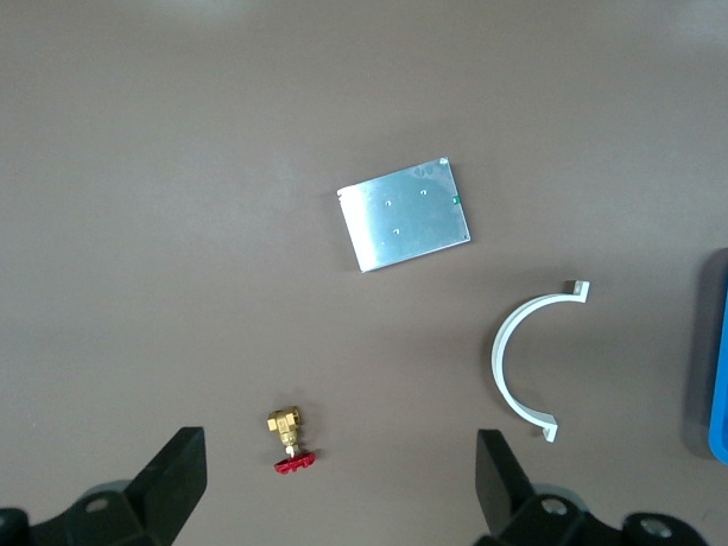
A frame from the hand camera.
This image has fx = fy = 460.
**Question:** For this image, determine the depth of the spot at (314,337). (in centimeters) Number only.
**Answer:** 58.0

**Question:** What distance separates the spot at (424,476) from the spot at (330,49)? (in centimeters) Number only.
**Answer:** 54.4

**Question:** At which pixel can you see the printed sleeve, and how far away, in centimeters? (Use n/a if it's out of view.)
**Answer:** n/a

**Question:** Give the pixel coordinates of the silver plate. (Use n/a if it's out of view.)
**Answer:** (404,213)

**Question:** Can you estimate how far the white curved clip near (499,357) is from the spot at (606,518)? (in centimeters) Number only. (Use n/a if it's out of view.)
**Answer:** 26.5

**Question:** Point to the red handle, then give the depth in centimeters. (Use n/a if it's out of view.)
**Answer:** (296,463), 56.4 cm

